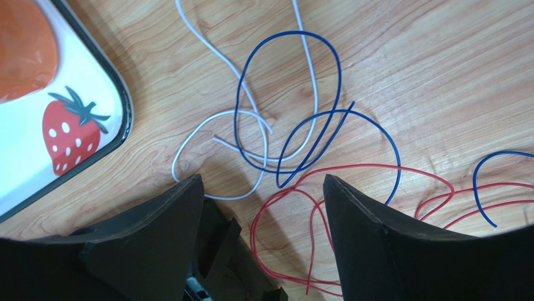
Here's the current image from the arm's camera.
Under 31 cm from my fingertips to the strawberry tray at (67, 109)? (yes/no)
yes
